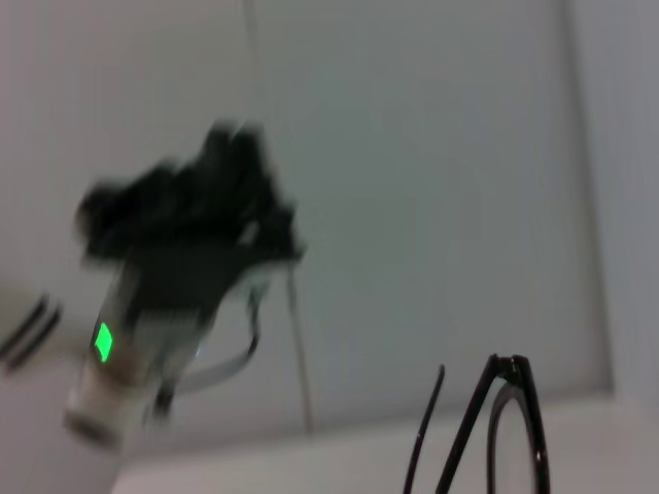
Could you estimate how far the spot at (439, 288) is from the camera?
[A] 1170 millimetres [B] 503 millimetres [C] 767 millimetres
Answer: C
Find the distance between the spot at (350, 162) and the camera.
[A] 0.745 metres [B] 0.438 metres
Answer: A
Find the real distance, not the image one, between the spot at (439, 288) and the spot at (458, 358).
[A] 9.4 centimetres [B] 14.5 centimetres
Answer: A
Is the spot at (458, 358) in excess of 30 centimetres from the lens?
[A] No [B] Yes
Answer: B
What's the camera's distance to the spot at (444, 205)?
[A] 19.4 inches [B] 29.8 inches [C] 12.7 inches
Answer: B
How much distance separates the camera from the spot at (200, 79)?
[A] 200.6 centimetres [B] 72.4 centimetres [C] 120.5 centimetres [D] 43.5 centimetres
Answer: B
